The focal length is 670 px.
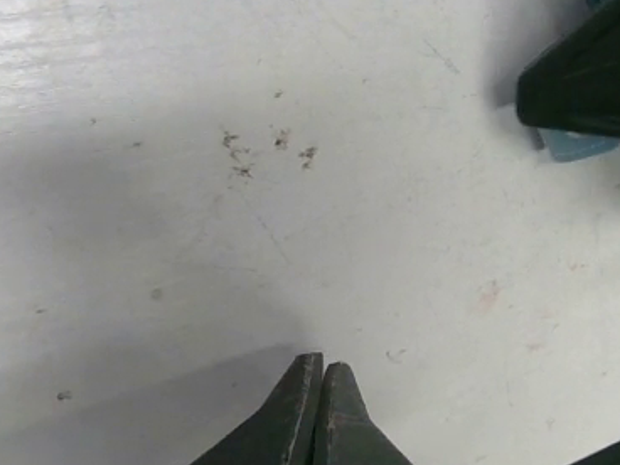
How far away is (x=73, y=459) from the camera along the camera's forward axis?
0.471ft

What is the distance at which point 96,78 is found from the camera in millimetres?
136

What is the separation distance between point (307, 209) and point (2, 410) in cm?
7.9

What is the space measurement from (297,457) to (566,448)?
5.89 inches

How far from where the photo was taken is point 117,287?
14.3 cm

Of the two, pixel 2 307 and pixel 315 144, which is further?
pixel 315 144

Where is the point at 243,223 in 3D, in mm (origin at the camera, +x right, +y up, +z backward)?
(-15, 2, -152)

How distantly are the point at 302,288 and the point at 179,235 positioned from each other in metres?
0.03

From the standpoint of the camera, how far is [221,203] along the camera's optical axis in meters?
0.15

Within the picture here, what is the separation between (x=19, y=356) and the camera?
0.14 m

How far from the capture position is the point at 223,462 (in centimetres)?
8.6

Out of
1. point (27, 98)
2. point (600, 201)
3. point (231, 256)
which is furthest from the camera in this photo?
point (600, 201)

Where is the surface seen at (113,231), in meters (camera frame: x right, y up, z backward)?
(-0.041, 0.000, -0.141)

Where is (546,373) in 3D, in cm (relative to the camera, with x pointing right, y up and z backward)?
(7.2, -4.3, -19.6)

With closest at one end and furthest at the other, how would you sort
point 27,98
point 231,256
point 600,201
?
point 27,98
point 231,256
point 600,201

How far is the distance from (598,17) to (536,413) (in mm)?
116

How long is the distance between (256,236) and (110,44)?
0.163 ft

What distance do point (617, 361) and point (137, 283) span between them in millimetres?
155

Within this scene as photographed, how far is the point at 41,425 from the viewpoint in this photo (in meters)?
0.14

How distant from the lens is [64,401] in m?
0.14

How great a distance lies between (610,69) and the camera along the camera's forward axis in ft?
0.47

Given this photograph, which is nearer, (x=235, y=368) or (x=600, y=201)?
(x=235, y=368)

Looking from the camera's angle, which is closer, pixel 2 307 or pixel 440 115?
pixel 2 307
